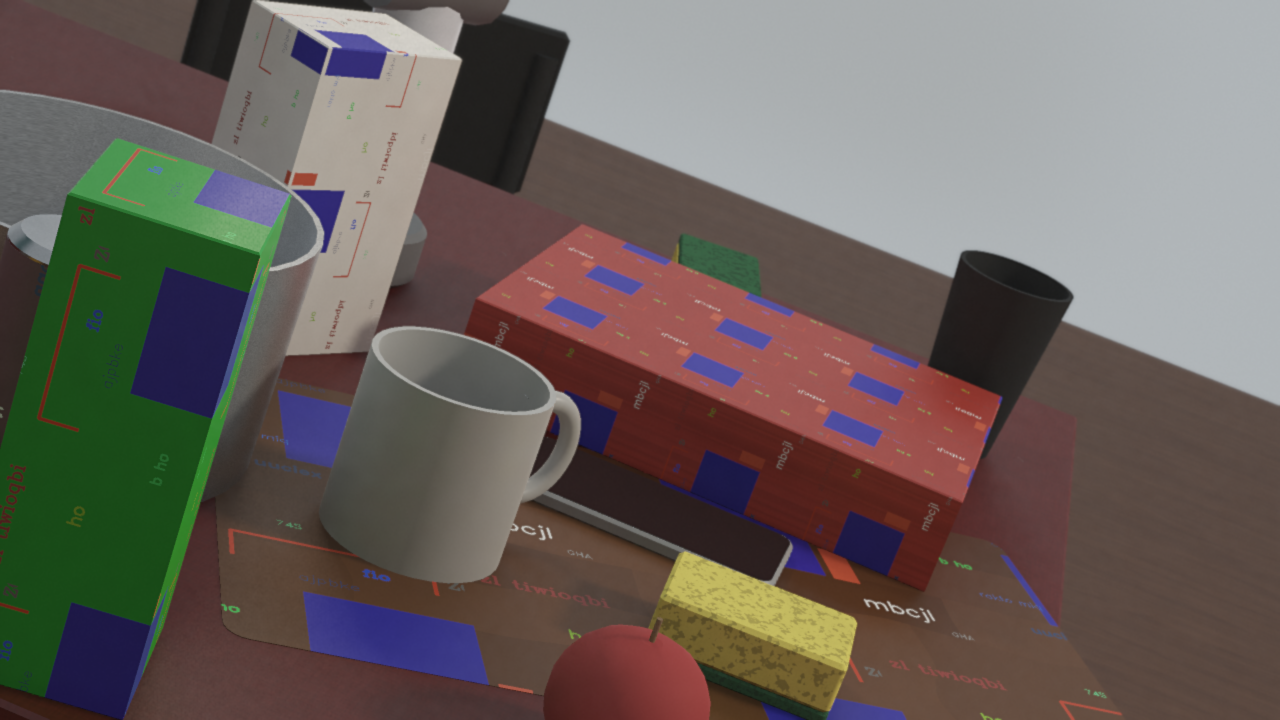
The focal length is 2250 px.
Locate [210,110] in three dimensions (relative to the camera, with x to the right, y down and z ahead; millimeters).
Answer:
(-294, -171, 1541)

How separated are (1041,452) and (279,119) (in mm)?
580

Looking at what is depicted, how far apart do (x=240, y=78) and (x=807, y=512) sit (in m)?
0.37

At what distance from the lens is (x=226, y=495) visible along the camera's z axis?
1010 mm

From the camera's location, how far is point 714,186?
568.7cm

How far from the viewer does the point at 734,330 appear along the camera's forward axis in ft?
4.24

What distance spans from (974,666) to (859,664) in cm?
7.4

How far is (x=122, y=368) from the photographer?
76.8 centimetres

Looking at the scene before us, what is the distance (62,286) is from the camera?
758mm

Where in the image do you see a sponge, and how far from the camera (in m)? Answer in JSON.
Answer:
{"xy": [756, 636], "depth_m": 0.989}

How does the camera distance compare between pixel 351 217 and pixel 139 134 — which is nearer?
pixel 139 134

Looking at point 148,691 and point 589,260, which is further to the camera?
point 589,260

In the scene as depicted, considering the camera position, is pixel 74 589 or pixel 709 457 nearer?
pixel 74 589

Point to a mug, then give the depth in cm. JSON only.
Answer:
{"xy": [441, 454], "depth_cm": 97.6}

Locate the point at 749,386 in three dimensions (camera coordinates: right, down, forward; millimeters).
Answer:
(59, 14, 1212)

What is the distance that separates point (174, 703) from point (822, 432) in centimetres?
44.7

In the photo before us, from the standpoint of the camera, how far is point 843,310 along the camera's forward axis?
505.3cm

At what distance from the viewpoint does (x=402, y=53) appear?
1.14m

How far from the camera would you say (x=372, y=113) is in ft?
3.75
